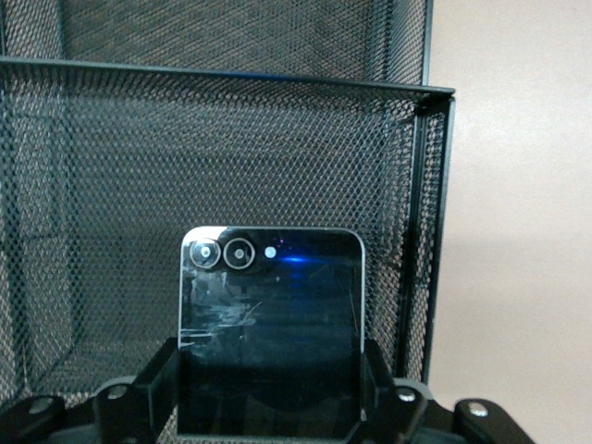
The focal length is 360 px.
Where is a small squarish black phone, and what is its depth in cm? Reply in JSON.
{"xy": [271, 315], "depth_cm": 14.8}
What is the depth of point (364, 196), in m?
0.300
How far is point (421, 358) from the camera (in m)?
0.170
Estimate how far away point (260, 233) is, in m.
0.151
